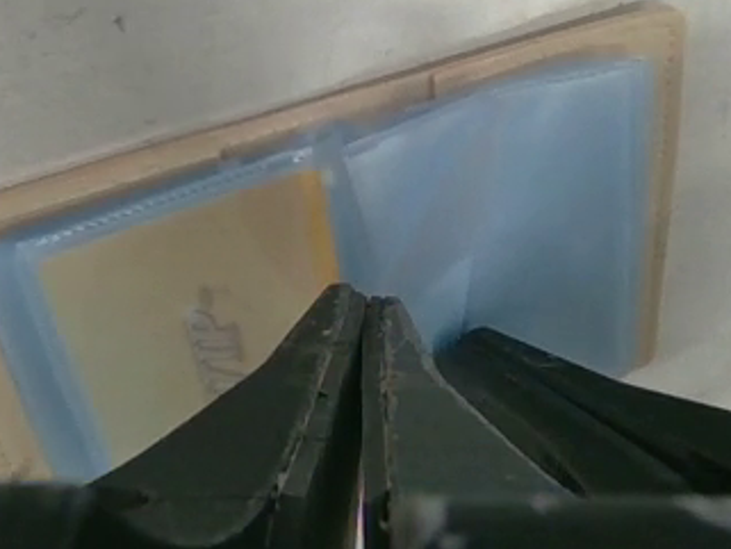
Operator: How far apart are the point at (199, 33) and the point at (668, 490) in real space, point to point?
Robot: about 11.9 cm
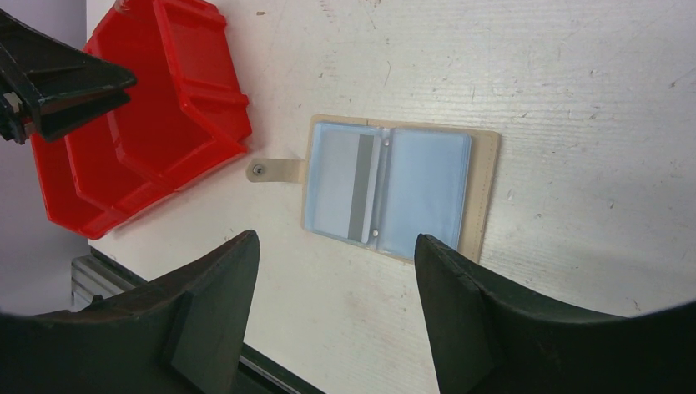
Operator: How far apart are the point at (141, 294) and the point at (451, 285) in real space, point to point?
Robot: about 7.8 cm
